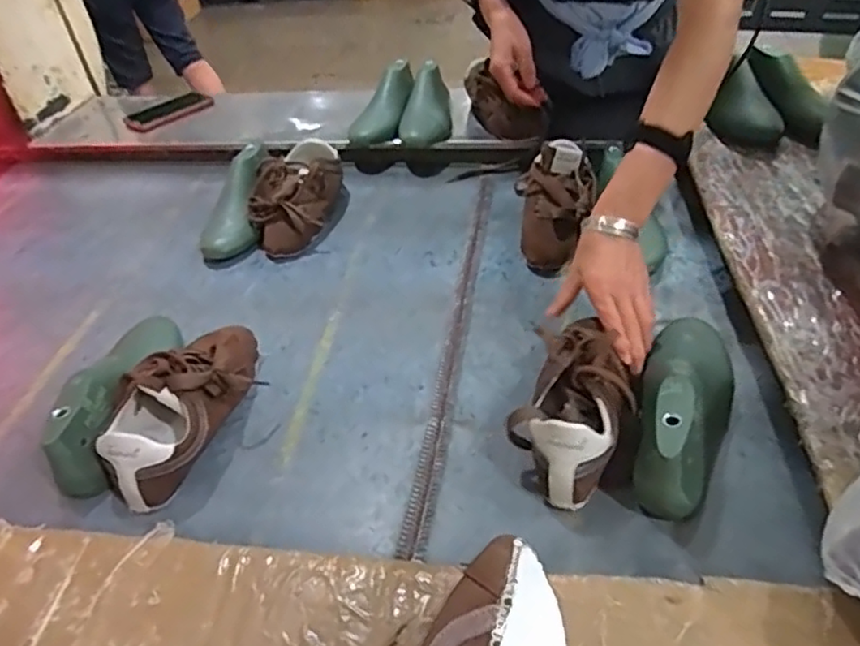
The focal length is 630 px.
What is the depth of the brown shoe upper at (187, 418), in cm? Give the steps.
Edge pixels: (250, 329), (120, 496)
True size ~ 21.9 cm
Size in pixels = sqrt((250 - 120)**2 + (496 - 329)**2) = 212 px
Depth = focal length * true size / size in pixels = 630 * 21.9 / 212 = 65.1 cm
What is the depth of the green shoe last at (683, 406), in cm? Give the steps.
Edge pixels: (694, 317), (674, 520)
True size ~ 18.9 cm
Size in pixels = sqrt((694 - 674)**2 + (520 - 317)**2) = 204 px
Depth = focal length * true size / size in pixels = 630 * 18.9 / 204 = 58.4 cm
